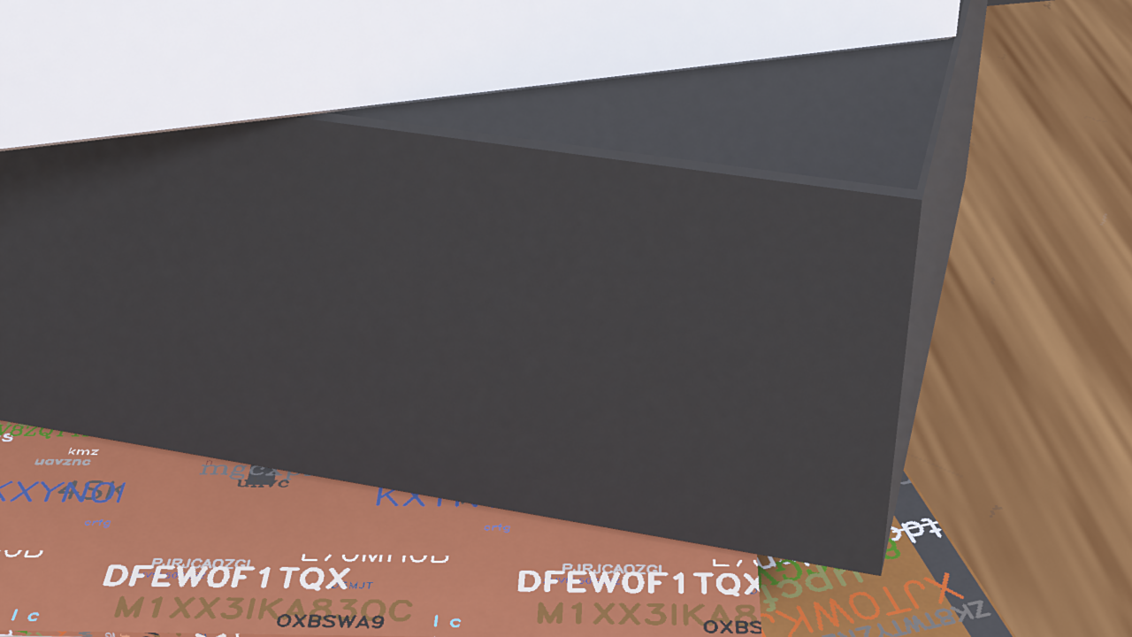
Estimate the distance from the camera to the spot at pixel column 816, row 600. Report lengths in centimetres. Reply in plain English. In this image, the depth of the spot at pixel column 816, row 600 is roughly 29.3 centimetres.
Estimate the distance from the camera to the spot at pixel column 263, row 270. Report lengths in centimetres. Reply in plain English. In this image, the depth of the spot at pixel column 263, row 270 is roughly 26.7 centimetres.
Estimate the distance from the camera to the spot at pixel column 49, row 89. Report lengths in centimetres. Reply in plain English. In this image, the depth of the spot at pixel column 49, row 89 is roughly 23.9 centimetres.
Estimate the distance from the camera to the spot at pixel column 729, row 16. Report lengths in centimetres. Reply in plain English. In this image, the depth of the spot at pixel column 729, row 16 is roughly 25.3 centimetres.
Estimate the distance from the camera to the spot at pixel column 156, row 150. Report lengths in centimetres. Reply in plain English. In this image, the depth of the spot at pixel column 156, row 150 is roughly 26.0 centimetres.
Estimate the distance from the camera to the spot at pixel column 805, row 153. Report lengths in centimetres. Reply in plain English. In this image, the depth of the spot at pixel column 805, row 153 is roughly 23.9 centimetres.
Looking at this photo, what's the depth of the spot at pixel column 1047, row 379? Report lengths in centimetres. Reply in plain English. Judging by eye, the spot at pixel column 1047, row 379 is 35.3 centimetres from the camera.
